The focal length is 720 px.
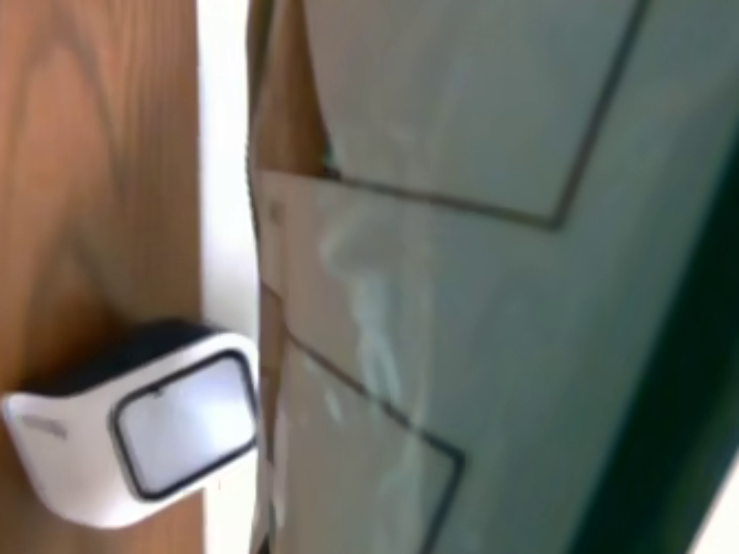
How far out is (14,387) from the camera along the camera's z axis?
38.0 cm

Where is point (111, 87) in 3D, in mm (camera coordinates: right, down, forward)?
(-150, -110, 411)

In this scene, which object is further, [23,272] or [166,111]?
[166,111]

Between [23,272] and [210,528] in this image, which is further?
[210,528]

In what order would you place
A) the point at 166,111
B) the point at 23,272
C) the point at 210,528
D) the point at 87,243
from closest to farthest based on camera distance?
the point at 23,272 → the point at 87,243 → the point at 166,111 → the point at 210,528

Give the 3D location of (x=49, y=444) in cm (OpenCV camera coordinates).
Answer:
(-16.9, 8.8, 36.1)

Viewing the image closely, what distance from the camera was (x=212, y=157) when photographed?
0.486 meters

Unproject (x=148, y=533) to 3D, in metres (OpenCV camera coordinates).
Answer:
(-0.154, 0.179, 0.479)

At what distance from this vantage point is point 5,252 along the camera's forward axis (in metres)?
0.366

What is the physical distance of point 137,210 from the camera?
437mm

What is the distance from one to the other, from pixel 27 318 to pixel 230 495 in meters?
0.212

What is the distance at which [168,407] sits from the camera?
377 mm

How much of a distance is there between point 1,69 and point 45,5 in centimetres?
4.3

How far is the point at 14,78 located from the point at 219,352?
0.581 feet

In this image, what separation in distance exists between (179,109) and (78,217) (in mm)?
102

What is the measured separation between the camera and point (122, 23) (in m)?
0.411

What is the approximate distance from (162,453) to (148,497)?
2.6 centimetres

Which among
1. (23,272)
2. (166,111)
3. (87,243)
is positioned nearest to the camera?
(23,272)

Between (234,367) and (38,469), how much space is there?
122 millimetres

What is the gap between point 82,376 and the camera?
0.379 meters

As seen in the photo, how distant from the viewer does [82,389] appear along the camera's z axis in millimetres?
355

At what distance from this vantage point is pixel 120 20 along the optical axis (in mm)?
410
